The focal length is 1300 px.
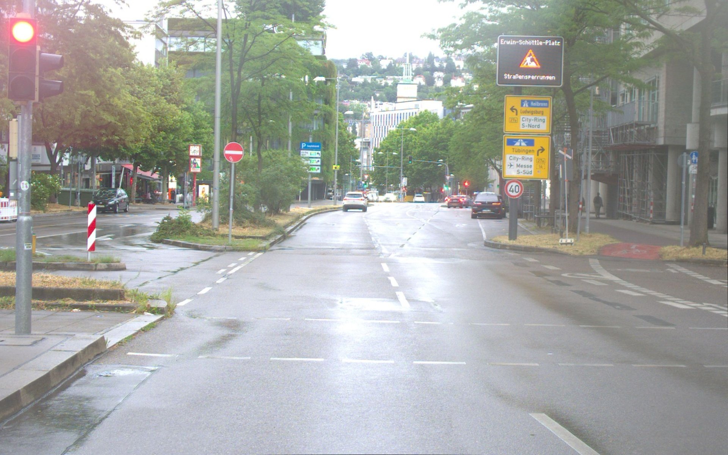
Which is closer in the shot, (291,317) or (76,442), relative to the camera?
(76,442)

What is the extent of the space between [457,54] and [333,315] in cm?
2794

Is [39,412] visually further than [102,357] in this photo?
No

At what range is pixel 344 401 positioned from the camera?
10.2 metres

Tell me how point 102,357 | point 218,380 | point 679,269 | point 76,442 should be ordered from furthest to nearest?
point 679,269
point 102,357
point 218,380
point 76,442

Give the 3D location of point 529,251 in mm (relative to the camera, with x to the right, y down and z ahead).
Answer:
(4924, 821, 38065)

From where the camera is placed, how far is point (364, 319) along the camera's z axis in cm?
1698

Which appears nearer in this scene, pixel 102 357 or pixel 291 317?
pixel 102 357

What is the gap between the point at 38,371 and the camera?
10.4m

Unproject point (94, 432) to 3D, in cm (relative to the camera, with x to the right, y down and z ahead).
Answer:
(-177, 139, 864)

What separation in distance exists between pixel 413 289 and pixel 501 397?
474 inches

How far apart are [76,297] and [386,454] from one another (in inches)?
383

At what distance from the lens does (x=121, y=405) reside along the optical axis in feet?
32.1

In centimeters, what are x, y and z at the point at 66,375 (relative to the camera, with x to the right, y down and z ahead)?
(-240, 123, 1056)

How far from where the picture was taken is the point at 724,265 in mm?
33244

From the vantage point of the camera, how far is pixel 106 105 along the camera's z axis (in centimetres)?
7180

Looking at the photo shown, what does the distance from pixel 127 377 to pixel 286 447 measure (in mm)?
3577

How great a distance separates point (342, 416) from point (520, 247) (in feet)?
101

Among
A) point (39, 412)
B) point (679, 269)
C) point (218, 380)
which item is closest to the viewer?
point (39, 412)

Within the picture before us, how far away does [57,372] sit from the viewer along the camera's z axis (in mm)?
10481

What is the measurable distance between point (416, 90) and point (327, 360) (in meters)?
29.8

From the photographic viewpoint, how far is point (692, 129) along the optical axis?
65780 millimetres

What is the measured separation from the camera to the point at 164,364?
476 inches
